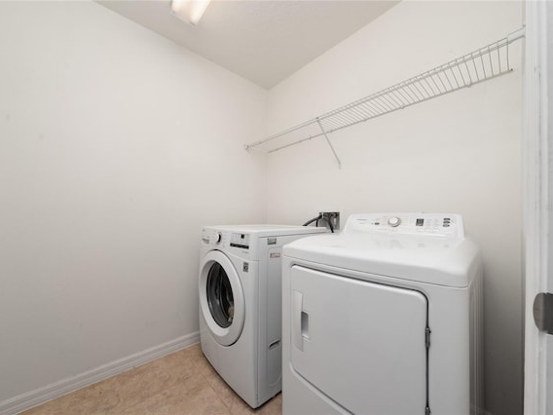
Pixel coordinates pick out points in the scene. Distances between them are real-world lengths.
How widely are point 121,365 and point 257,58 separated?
2600 mm

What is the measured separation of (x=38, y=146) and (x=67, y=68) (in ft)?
1.70

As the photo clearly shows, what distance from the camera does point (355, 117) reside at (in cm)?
171

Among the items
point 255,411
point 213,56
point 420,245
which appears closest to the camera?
point 420,245

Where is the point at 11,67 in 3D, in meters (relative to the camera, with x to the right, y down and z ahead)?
(-1.44, -0.76, 1.16)

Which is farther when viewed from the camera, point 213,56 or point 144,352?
point 213,56

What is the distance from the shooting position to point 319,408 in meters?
0.86

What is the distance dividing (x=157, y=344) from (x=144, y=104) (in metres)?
1.78

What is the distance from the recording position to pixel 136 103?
1.60 meters

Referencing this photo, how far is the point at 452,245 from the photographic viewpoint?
867 mm

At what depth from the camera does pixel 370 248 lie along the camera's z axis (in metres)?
0.85

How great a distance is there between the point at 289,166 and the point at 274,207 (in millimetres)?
462

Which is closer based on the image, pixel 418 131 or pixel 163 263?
pixel 418 131

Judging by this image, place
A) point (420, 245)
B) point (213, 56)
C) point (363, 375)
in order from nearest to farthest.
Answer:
point (363, 375), point (420, 245), point (213, 56)

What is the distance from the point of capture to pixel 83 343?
135 cm

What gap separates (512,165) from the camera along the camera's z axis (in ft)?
3.67

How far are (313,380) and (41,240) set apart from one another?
161 centimetres

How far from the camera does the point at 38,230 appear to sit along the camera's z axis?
123 cm

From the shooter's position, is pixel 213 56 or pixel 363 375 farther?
pixel 213 56

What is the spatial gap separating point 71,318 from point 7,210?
2.31ft

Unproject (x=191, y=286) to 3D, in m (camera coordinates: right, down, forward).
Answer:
(-0.70, 0.65, 1.82)

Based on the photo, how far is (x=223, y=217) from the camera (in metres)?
2.07

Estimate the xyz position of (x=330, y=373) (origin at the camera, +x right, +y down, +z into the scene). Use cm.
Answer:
(20, 61, 83)
